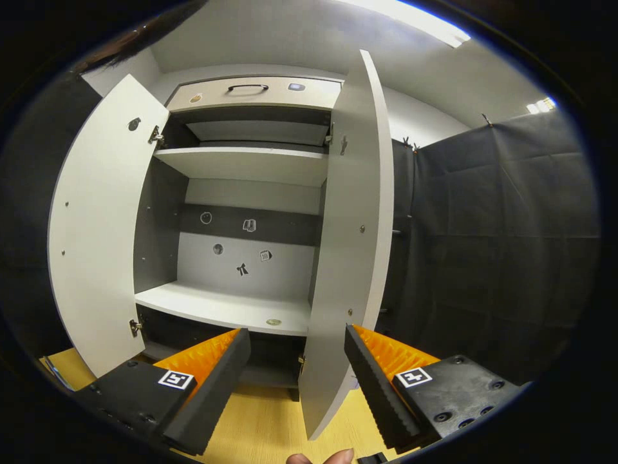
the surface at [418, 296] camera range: 96.4 cm.
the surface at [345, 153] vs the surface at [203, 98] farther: The surface at [203, 98].
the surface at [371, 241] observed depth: 18.3 cm.
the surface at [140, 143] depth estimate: 31.1 cm.
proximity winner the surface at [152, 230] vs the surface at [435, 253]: The surface at [152, 230].
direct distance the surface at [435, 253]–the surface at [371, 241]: 96.3 cm.
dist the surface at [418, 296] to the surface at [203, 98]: 132.1 cm.
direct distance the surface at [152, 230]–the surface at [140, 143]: 28.1 cm.
